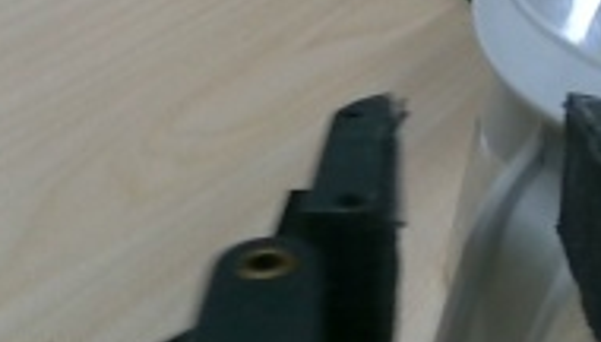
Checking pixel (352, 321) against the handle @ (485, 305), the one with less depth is pixel (352, 321).
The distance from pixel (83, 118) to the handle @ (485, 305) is 18 centimeters.
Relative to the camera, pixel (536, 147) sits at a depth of 13 centimeters.
